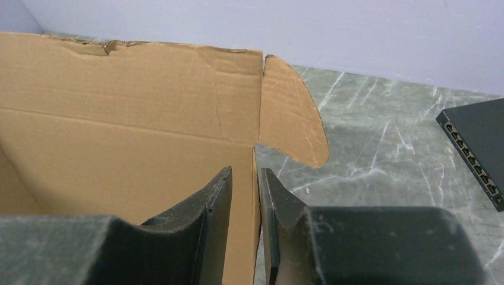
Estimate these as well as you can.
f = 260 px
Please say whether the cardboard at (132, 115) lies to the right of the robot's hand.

no

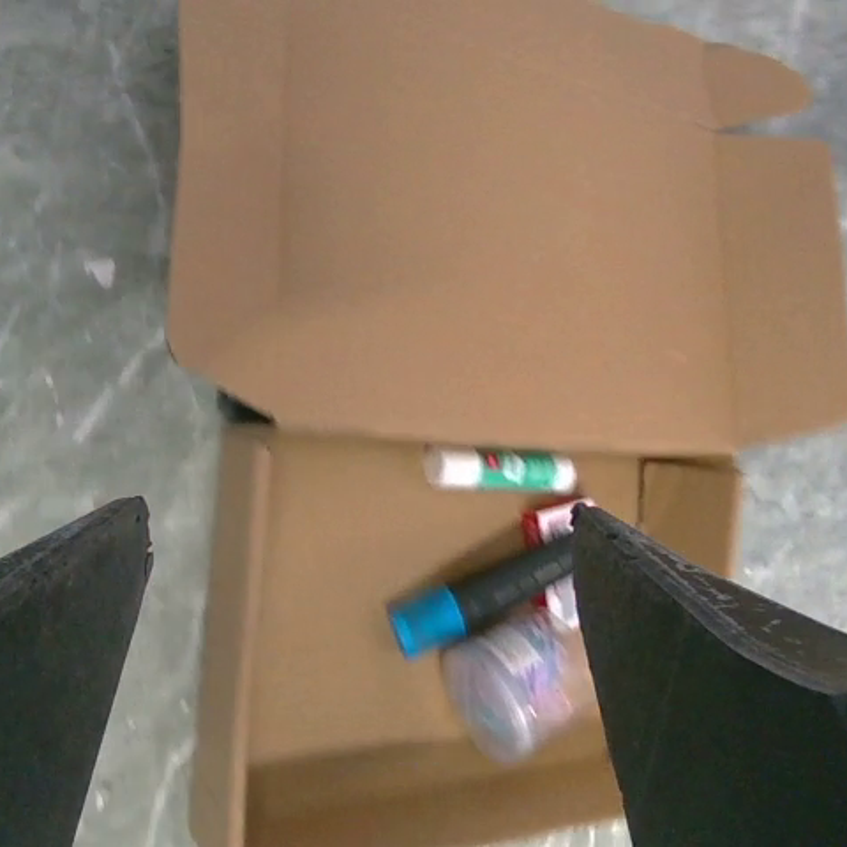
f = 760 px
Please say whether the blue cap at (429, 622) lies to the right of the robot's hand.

yes

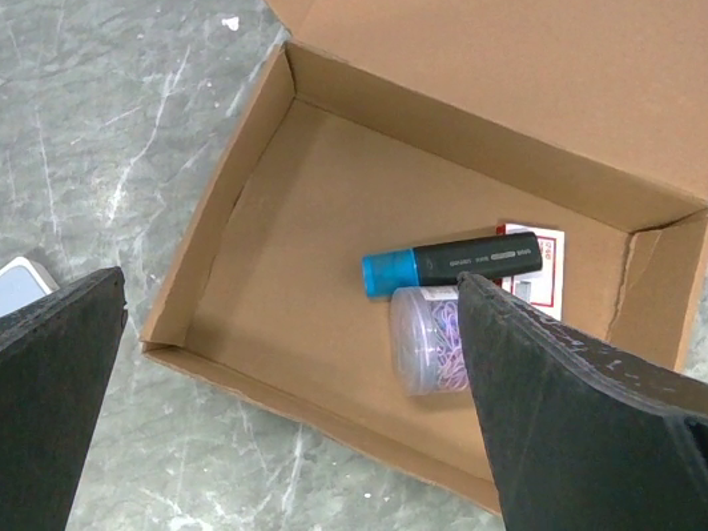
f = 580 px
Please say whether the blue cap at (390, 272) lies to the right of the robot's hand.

yes

